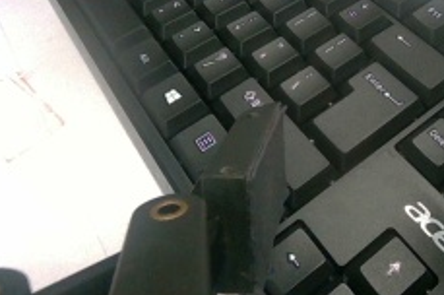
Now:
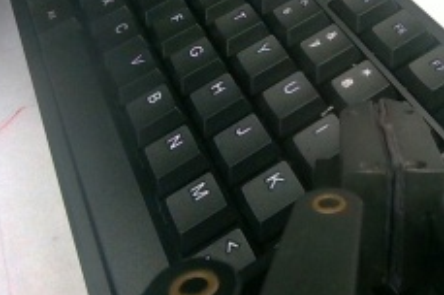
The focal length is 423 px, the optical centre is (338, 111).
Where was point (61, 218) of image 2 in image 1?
[52, 29]
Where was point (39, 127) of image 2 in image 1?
out of view
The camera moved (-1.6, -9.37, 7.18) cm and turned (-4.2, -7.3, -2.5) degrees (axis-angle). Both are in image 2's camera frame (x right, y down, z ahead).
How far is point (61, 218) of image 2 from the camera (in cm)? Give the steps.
Same point in image 1: (52, 29)
Lens distortion: small
Without the rotation = (52, 29) rotated by (4.2, 7.3, 2.5) degrees = (125, -7)
Parallax in y = -7 - 218 = -225 px
Pixels from centre = -7 - 111 = -118 px
Depth = (focal length * move down - pixels from centre * move ahead) / parallax = (423 * (-9.37) - (-118) * 7.18) / (-225) = (-3963.51 - (-847.24)) / (-225) = -3116.27 / (-225) = 13.9 cm
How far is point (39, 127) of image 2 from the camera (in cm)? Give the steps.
Same point in image 1: out of view, so can't triangulate
Depth ~ 15.7 cm
